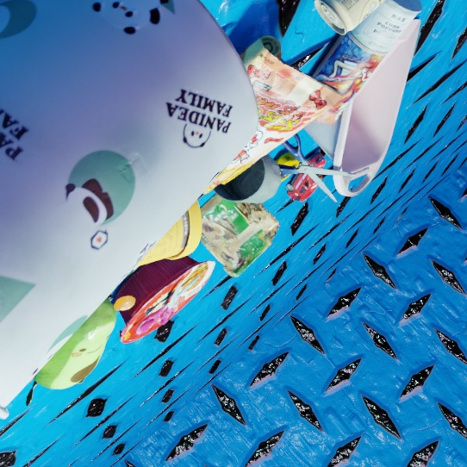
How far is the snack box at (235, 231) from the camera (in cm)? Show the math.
Edges: (207, 200), (260, 255)
Physical size across the line of sight ~ 12.3 cm
Apparent size = sqrt((260 - 207)**2 + (255 - 200)**2) = 76 px
Focal length ~ 790 px
Distance from the camera = focal length * physical size / apparent size = 790 * 12.3 / 76 = 127.9 cm
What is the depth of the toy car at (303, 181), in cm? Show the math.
Edges: (325, 155), (291, 199)
Physical size across the line of sight ~ 10.4 cm
Apparent size = sqrt((325 - 291)**2 + (199 - 155)**2) = 56 px
Distance from the camera = focal length * physical size / apparent size = 790 * 10.4 / 56 = 146.7 cm
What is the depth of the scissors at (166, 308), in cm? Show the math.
Edges: (134, 334), (189, 283)
Physical size across the line of sight ~ 11.9 cm
Apparent size = sqrt((189 - 134)**2 + (334 - 283)**2) = 75 px
Distance from the camera = focal length * physical size / apparent size = 790 * 11.9 / 75 = 125.3 cm
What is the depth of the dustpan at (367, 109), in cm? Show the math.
Edges: (308, 135), (420, 23)
Physical size across the line of sight ~ 25.1 cm
Apparent size = sqrt((420 - 308)**2 + (135 - 23)**2) = 158 px
Distance from the camera = focal length * physical size / apparent size = 790 * 25.1 / 158 = 125.5 cm
